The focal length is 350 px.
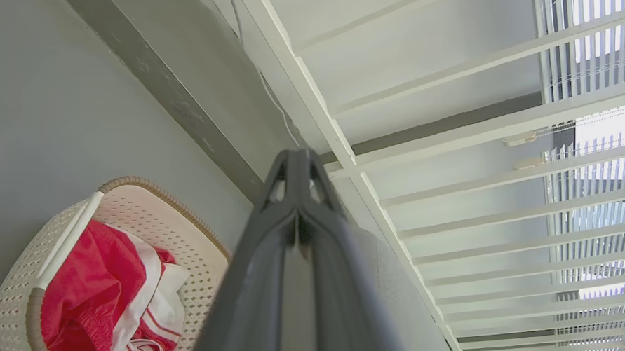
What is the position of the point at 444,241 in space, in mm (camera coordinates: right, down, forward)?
(489, 241, 1347)

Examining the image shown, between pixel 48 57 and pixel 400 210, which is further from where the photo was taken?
pixel 400 210

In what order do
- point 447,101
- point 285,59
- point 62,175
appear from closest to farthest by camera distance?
point 62,175 → point 285,59 → point 447,101

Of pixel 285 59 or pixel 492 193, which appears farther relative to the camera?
pixel 492 193

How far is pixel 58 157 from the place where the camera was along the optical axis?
18.76 inches

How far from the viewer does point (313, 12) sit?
33.45 inches

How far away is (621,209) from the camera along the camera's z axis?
43.51 inches

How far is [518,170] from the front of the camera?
1.028m

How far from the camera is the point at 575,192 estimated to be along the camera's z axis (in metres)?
1.082

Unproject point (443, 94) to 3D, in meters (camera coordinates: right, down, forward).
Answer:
(0.406, -0.255, 1.077)

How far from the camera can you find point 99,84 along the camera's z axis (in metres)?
0.565

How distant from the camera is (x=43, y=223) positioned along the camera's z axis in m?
0.440

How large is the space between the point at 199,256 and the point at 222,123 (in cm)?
31.1

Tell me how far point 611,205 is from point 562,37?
0.677 metres

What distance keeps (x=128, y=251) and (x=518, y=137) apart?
0.988 metres

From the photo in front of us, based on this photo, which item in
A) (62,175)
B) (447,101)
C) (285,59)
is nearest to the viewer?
(62,175)

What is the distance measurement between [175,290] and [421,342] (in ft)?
1.610

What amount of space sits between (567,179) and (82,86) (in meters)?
1.253

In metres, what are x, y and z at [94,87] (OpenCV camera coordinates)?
(-0.379, -0.152, 0.553)

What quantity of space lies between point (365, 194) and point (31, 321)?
90.1cm

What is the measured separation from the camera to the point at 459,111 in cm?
112.8

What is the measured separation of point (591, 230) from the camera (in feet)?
3.814

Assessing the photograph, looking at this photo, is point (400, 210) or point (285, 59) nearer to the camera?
point (285, 59)
